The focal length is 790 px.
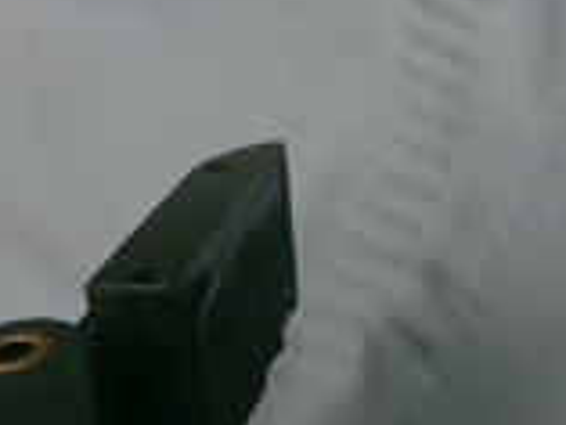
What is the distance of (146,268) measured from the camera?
8.4 cm

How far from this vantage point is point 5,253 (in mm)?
193

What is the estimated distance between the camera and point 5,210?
7.84 inches

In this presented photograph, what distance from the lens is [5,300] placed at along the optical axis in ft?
0.610

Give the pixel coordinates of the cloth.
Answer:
(513, 70)

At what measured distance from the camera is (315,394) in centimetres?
13.2
